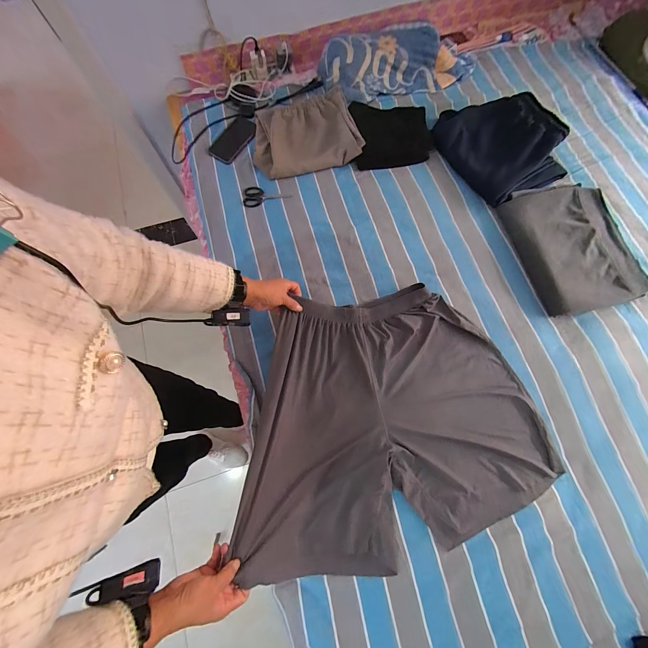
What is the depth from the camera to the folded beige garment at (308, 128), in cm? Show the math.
Edge pixels: (252, 162), (358, 129)
Actual size across the view: about 31.7 cm
Size in pixels = sqrt((358 - 252)^2 + (162 - 129)^2) = 111 px
Focal length: about 280 px
Depth = focal length * actual size / size in pixels = 280 * 31.7 / 111 = 80.0 cm
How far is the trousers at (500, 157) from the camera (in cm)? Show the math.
Edge pixels: (464, 108), (541, 185)
Actual size across the view: about 30.6 cm
Size in pixels = sqrt((541 - 464)^2 + (185 - 108)^2) = 109 px
Depth = focal length * actual size / size in pixels = 280 * 30.6 / 109 = 78.6 cm
